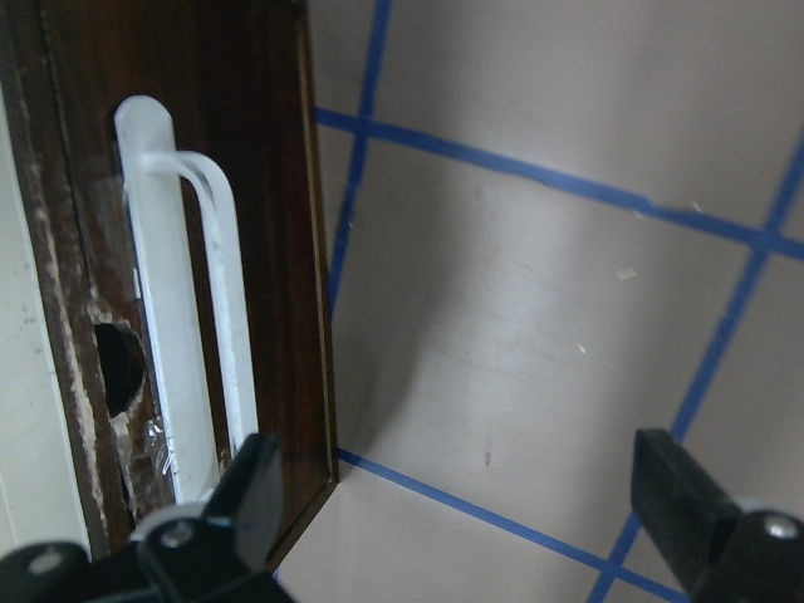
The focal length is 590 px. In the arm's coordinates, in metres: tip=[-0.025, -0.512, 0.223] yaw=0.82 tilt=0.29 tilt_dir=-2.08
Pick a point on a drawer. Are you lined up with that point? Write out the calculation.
Drawer: pixel (270, 151)
Where the gripper would land: (538, 270)
Error right in the picture: about -0.143 m
Error up in the picture: about 0.072 m
Picture right, in the arm's axes = (cos(yaw), sin(yaw)) = (cos(0.82), sin(0.82)) = (0.682, 0.731)
Picture up, in the arm's axes = (-sin(yaw), cos(yaw)) = (-0.731, 0.682)
Move = error right * picture right + error up * picture up = -0.143 * (0.682, 0.731) + 0.072 * (-0.731, 0.682) = (-0.150, -0.055) m
Target = tip + move = (-0.025, -0.512) + (-0.150, -0.055) = (-0.175, -0.567) m
Length of the move = sqrt((-0.150)^2 + (-0.055)^2) = 0.160 m
Lined up (within 0.02 m)? 0.160 >= 0.02, so no
